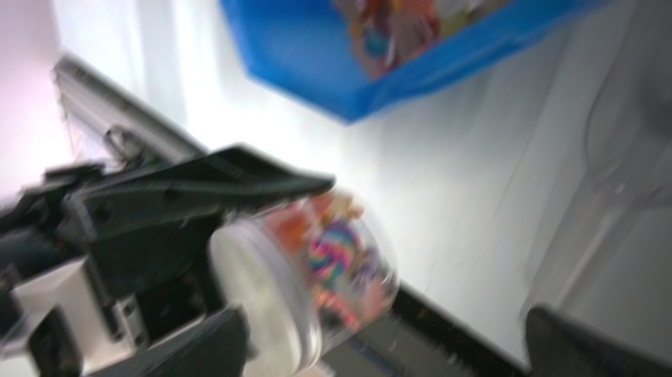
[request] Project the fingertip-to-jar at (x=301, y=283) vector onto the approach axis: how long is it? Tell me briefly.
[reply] 43 millimeters forward.
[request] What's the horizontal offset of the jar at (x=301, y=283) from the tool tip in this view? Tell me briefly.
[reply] Roughly 37 millimeters to the left.
